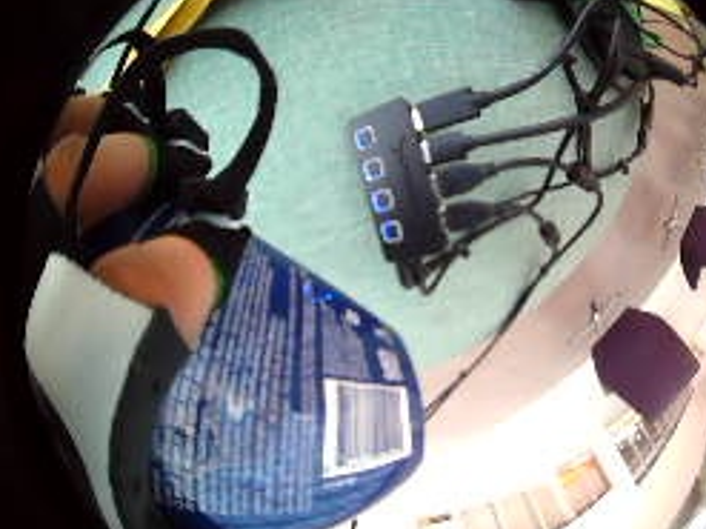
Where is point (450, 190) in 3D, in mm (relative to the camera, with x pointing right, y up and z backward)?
(50, 39, -103)

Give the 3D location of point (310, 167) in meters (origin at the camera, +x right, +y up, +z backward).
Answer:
(-0.029, 0.064, -0.136)

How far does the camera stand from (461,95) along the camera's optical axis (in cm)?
7.9

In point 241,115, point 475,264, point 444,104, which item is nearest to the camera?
point 444,104

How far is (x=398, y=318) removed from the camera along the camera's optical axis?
19.3cm

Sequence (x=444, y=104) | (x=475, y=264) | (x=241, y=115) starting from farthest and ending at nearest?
(x=475, y=264)
(x=241, y=115)
(x=444, y=104)

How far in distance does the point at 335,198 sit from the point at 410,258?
65mm

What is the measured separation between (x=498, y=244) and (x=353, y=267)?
12.4 centimetres

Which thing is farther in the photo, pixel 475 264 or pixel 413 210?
pixel 475 264

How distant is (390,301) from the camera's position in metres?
0.183

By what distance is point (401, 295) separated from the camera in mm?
181

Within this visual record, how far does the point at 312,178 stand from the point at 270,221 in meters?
0.045

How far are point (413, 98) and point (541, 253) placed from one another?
18.1cm

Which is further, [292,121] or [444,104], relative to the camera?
[292,121]

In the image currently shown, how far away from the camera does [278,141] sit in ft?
0.419

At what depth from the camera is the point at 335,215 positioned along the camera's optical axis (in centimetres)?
15.0

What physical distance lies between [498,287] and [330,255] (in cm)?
15.9

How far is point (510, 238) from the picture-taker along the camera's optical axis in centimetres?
15.5

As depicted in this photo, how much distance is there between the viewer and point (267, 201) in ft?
0.480

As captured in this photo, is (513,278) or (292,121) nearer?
(292,121)

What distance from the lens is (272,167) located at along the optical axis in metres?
0.136

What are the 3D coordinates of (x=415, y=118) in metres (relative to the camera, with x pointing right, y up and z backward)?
(0.031, 0.074, -0.094)

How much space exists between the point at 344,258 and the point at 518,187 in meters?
0.150
